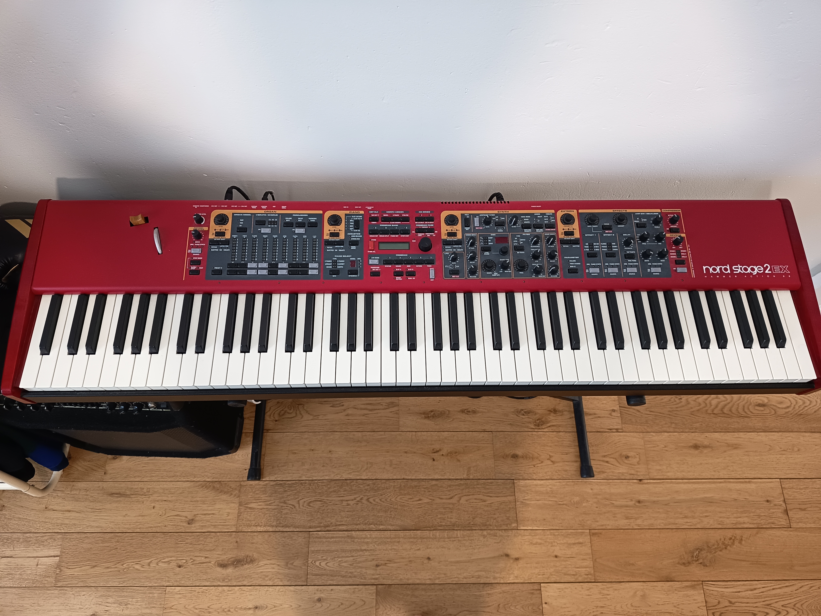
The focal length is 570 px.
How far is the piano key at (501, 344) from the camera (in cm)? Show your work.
Edges: (497, 294), (511, 384)
Physical size ≈ 14.6 cm
Apparent size = √((511 − 497)² + (384 − 294)²) = 91 px
Depth = focal length × physical size / apparent size = 570 × 14.6 / 91 = 91.5 cm
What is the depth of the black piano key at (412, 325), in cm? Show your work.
Edges: (410, 292), (412, 351)
Physical size ≈ 9.4 cm
Apparent size = √((412 − 410)² + (351 − 292)²) = 59 px
Depth = focal length × physical size / apparent size = 570 × 9.4 / 59 = 90.8 cm
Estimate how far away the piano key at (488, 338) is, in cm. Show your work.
Edges: (487, 293), (494, 385)
Physical size ≈ 14.9 cm
Apparent size = √((494 − 487)² + (385 − 293)²) = 92 px
Depth = focal length × physical size / apparent size = 570 × 14.9 / 92 = 92.3 cm
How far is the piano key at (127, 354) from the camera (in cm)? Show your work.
Edges: (137, 294), (122, 389)
Physical size ≈ 15.2 cm
Apparent size = √((137 − 122)² + (389 − 294)²) = 96 px
Depth = focal length × physical size / apparent size = 570 × 15.2 / 96 = 90.2 cm
